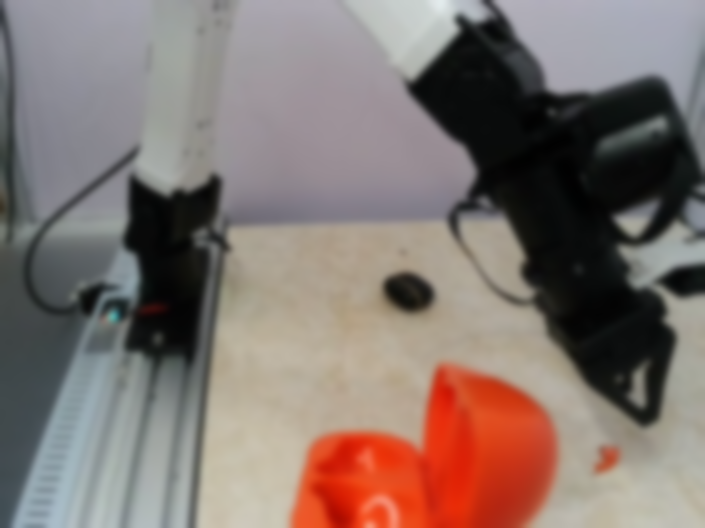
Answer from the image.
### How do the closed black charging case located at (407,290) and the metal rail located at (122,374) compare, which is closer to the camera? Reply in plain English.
Of the closed black charging case located at (407,290) and the metal rail located at (122,374), nearest the camera position is the metal rail.

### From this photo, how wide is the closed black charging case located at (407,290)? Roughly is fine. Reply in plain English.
The real-world width of the closed black charging case located at (407,290) is close to 2 in.

